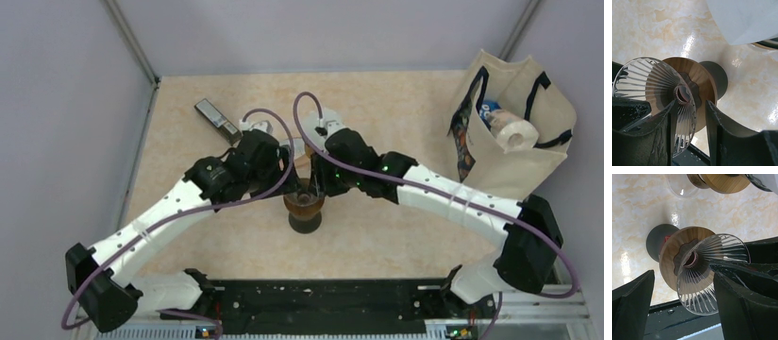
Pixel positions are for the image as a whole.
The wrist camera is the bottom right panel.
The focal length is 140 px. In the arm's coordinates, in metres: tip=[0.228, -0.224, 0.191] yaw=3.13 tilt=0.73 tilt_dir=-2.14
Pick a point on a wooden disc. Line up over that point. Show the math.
Wooden disc: pixel (722, 181)
Going straight down, the gripper lands at: (672, 265)
Error right in the picture: about 0.069 m
Error up in the picture: about 0.106 m
Picture right, in the arm's axes = (cos(yaw), sin(yaw)) = (cos(3.13), sin(3.13)) = (-1.000, 0.012)
Picture up, in the arm's axes = (-sin(yaw), cos(yaw)) = (-0.012, -1.000)
Move = error right * picture right + error up * picture up = 0.069 * (-1.000, 0.012) + 0.106 * (-0.012, -1.000) = (-0.070, -0.105) m
Goal = tip + move = (0.228, -0.224) + (-0.070, -0.105) = (0.158, -0.329) m
Distance to move = sqrt((-0.070)^2 + (-0.105)^2) = 0.126 m
Lined up already (within 0.02 m)? 0.126 >= 0.02, so no
